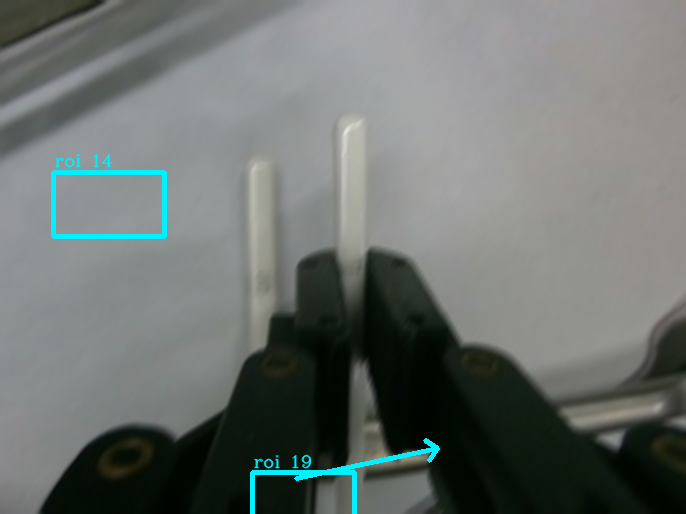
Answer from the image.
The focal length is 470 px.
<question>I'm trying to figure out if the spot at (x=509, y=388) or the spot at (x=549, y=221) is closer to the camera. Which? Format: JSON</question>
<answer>{"estimate": "spot at (x=509, y=388)"}</answer>
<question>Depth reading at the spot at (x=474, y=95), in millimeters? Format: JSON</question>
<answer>{"estimate_mm": 144}</answer>
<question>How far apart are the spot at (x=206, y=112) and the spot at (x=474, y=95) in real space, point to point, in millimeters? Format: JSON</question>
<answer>{"estimate_mm": 80}</answer>
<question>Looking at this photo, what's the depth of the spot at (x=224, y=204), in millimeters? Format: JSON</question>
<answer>{"estimate_mm": 125}</answer>
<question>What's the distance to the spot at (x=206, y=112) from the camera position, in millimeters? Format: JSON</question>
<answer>{"estimate_mm": 125}</answer>
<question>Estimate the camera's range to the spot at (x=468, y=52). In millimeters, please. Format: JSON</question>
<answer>{"estimate_mm": 144}</answer>
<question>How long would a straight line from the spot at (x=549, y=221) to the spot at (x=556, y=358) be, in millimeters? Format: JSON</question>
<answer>{"estimate_mm": 42}</answer>
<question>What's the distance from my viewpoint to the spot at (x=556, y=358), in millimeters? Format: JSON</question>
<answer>{"estimate_mm": 145}</answer>
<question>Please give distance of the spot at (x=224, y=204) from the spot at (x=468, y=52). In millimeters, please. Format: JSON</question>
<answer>{"estimate_mm": 88}</answer>
